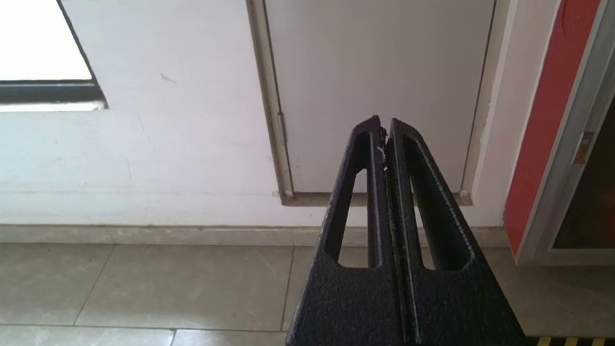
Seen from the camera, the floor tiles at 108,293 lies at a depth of one hundred forty-one centimetres.
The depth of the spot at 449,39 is ninety-eight centimetres.
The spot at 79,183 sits one hundred thirty-nine centimetres from the camera.
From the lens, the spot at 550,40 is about ninety centimetres away.
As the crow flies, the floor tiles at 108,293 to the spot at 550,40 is one hundred thirty-seven centimetres.
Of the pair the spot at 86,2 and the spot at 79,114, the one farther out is the spot at 79,114.
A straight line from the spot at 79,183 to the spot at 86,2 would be sixty centimetres long.
